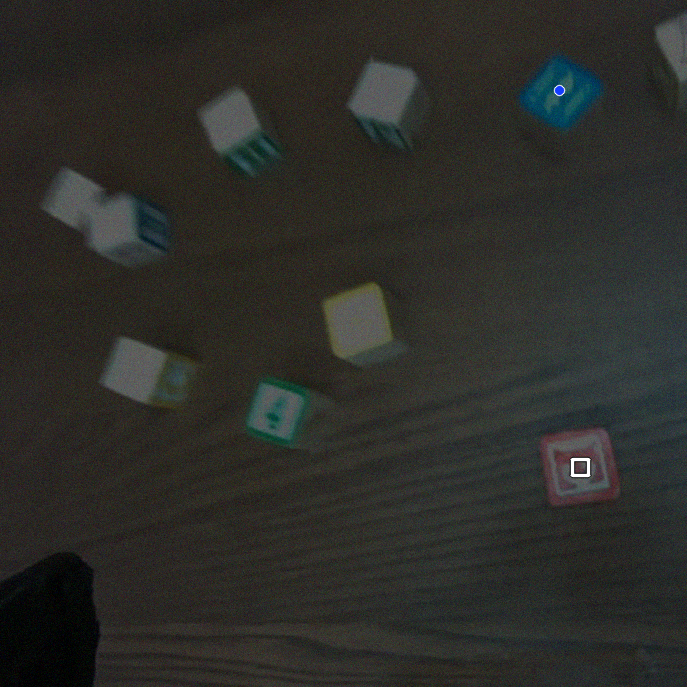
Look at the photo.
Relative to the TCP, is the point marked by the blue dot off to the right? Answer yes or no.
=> yes
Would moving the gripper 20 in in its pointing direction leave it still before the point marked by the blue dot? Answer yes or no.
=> no
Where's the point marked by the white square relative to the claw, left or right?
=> right
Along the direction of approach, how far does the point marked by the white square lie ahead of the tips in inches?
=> 6.2 in
